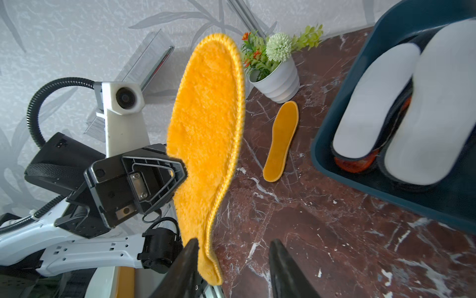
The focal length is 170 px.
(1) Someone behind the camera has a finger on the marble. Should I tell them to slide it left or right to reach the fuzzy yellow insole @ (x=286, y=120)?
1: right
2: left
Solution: 2
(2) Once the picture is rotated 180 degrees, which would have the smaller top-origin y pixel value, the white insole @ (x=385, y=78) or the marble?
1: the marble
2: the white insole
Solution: 1
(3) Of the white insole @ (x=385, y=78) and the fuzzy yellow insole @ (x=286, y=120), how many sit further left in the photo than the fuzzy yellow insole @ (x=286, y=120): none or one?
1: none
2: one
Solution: 1
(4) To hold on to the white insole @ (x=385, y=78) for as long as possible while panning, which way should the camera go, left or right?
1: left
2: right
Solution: 2
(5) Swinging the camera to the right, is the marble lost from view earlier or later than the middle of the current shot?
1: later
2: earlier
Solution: 1
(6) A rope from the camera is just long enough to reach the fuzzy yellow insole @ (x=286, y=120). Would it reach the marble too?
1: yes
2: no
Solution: 1
